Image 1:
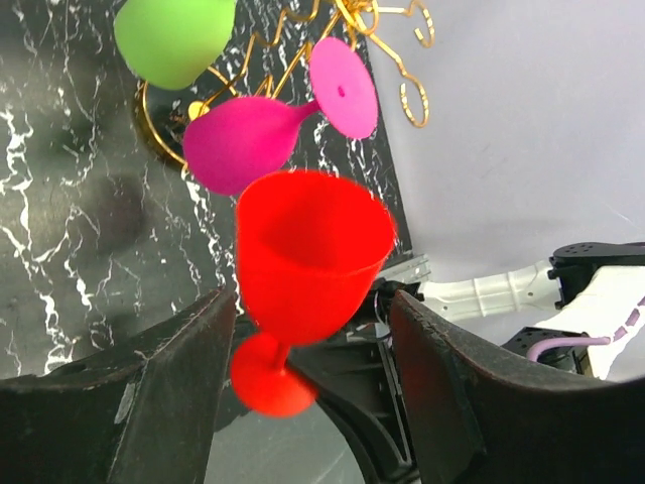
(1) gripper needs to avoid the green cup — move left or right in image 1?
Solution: right
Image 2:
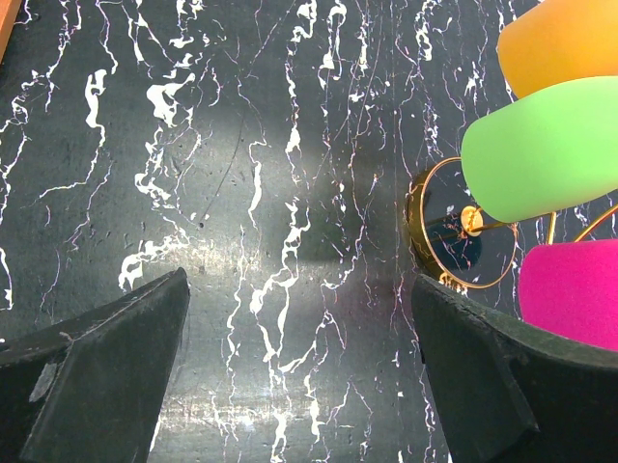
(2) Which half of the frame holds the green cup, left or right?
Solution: right
